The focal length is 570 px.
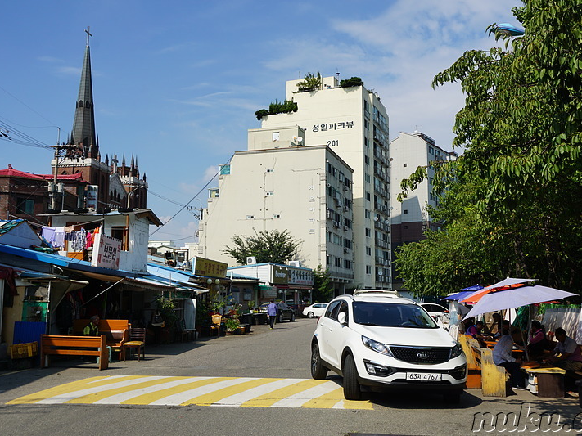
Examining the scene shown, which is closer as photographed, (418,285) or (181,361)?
(181,361)

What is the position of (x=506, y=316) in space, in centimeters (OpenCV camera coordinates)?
(965, 440, 2556)

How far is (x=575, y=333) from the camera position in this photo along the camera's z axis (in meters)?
15.8

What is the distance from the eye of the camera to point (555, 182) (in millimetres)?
11988

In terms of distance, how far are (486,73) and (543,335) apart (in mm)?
5849

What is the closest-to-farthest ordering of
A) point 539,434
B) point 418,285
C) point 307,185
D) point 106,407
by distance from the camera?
point 539,434
point 106,407
point 418,285
point 307,185

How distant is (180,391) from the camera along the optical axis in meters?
10.6

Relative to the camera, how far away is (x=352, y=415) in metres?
8.43

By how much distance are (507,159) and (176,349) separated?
15.4 metres

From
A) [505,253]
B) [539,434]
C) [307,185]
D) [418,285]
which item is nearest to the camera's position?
[539,434]

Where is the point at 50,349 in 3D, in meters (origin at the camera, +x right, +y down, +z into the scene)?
(-6.19, 3.39, 14.70)

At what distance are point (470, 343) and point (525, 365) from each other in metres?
2.54

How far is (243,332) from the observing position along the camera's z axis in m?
30.8

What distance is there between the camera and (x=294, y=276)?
58124mm

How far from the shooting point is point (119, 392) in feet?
34.3

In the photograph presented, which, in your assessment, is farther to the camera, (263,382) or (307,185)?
(307,185)

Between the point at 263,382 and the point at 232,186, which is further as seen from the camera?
the point at 232,186

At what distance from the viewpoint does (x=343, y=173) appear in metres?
77.2

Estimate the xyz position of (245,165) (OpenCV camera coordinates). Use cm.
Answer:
(-568, -661, 7201)

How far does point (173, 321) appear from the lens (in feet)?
78.4

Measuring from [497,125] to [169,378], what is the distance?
8.59m

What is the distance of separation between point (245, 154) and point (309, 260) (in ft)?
51.3

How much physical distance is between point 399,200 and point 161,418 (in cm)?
632
